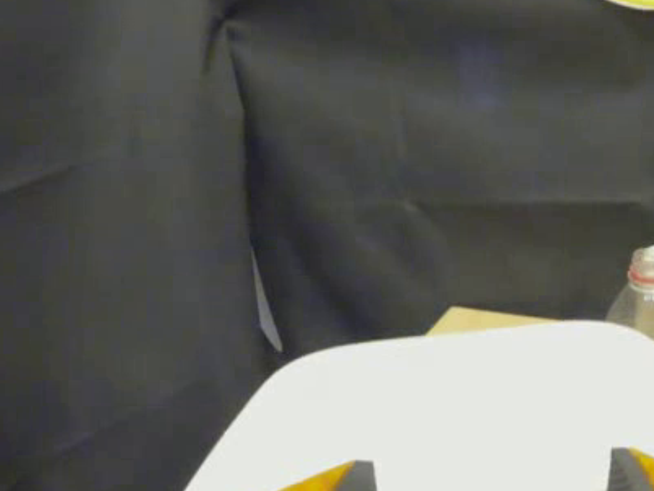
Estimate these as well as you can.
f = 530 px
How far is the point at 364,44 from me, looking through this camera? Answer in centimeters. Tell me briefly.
Depth: 76.9 centimetres.
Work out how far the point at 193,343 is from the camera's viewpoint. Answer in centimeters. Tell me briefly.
Depth: 87.2 centimetres.
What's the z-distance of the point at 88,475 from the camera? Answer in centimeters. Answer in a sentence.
It's 70.0 centimetres away.
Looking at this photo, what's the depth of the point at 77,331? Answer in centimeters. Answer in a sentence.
The camera is 72.1 centimetres from the point at 77,331.
